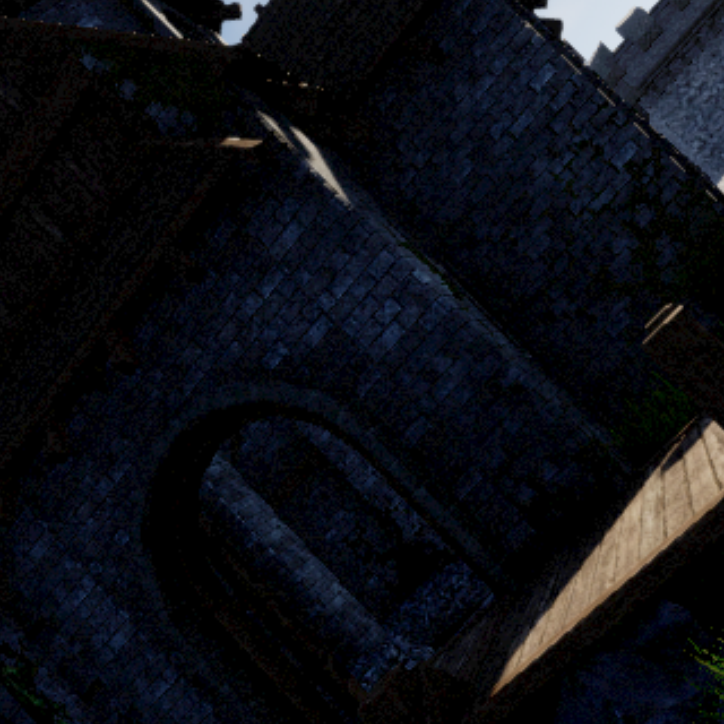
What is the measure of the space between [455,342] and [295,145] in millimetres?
2675

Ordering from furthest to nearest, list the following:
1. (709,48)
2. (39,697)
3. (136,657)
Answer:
(709,48), (39,697), (136,657)

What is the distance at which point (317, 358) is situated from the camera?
25.5ft

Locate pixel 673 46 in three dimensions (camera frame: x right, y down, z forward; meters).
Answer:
(16.54, -16.56, 37.03)

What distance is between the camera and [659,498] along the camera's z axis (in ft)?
17.3

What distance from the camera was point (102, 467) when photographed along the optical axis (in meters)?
8.95

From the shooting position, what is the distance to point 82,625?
30.3 feet

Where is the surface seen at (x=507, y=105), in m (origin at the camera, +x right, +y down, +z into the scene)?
(2.02, -3.42, 9.71)

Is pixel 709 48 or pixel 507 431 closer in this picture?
pixel 507 431

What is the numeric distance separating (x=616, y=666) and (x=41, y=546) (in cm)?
728

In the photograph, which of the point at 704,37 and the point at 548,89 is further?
the point at 704,37

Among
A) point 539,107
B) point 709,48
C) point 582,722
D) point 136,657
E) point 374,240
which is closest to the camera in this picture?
point 582,722

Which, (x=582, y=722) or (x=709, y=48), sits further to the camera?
(x=709, y=48)

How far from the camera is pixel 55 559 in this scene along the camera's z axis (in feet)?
30.5

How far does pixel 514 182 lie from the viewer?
975 cm

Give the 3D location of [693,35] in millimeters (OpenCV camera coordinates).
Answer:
(17500, -17062, 36695)

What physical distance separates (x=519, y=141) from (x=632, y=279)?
7.86 feet

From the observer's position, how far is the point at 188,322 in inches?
328

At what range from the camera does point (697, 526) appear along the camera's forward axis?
3.91 meters

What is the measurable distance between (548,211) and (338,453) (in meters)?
8.94

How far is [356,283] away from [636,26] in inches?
1462

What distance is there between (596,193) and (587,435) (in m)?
3.92

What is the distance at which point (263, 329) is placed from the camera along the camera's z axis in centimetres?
798
